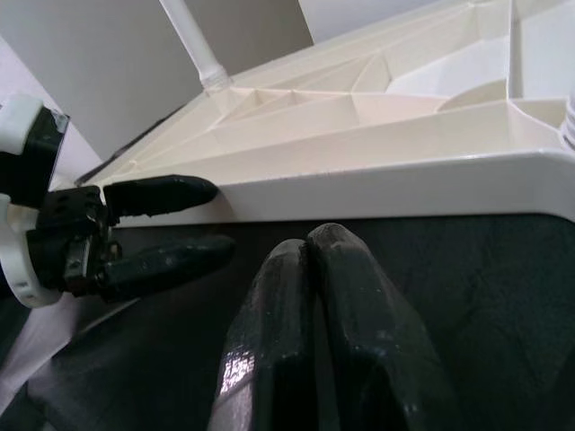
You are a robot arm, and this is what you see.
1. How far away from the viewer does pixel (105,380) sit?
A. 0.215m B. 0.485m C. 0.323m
A
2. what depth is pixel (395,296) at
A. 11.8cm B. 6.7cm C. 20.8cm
B
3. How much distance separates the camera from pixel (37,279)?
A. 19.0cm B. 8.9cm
A
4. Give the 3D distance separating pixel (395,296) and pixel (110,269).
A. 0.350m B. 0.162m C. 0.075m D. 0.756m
B
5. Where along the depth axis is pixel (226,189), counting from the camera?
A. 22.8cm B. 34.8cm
A
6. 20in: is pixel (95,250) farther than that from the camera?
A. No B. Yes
A
